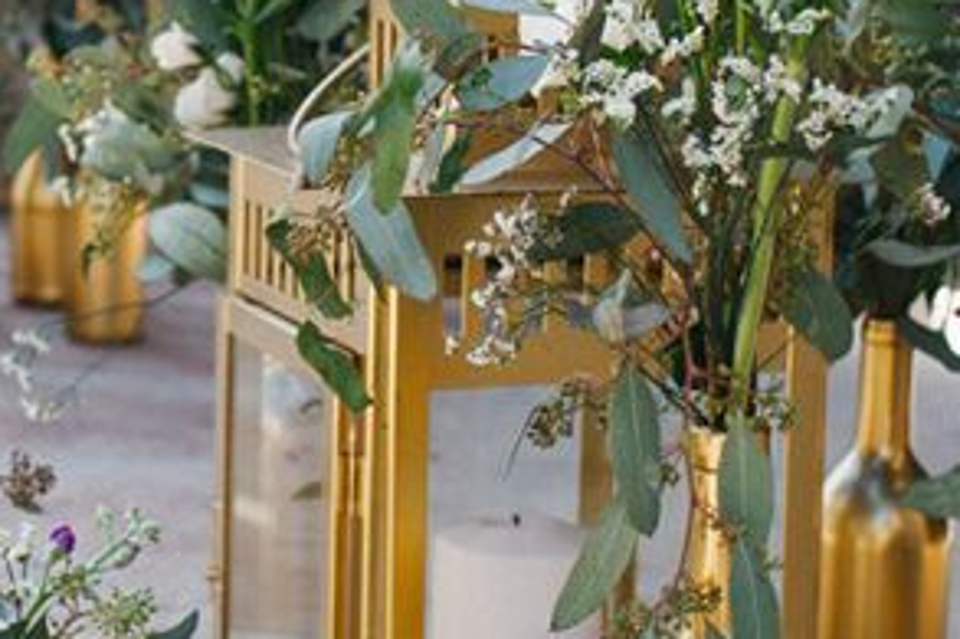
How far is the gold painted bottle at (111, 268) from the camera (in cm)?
411.3
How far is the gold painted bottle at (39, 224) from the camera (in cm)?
419.5
